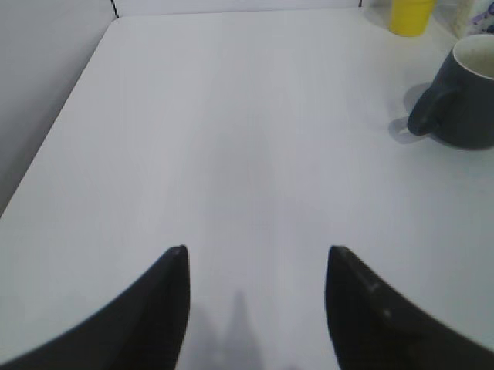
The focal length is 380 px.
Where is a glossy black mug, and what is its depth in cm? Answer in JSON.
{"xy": [453, 111], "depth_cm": 36.7}
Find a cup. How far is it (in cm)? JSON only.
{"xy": [411, 15], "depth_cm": 51.9}
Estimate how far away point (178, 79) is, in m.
0.50
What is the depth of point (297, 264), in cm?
30.9
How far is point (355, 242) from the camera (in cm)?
32.1
